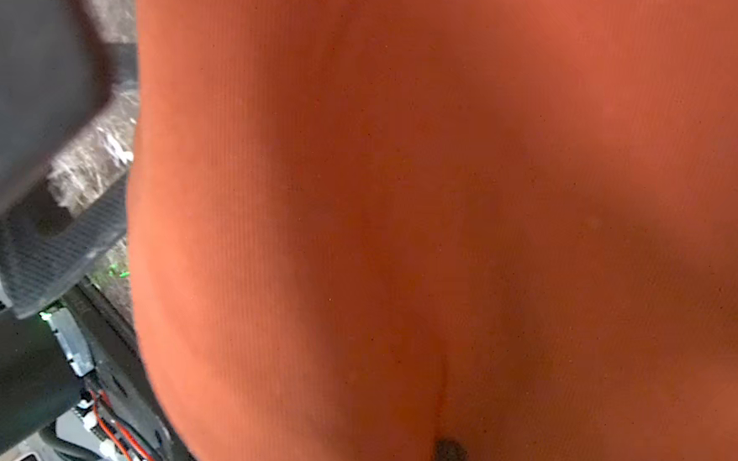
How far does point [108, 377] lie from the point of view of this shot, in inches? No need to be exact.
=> 12 inches
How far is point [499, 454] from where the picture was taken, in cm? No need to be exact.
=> 10 centimetres
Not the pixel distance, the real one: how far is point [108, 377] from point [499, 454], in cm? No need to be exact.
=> 26 centimetres
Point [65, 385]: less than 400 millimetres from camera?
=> yes
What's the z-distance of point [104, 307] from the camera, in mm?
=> 313 millimetres
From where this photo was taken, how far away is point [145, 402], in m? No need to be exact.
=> 0.29 metres
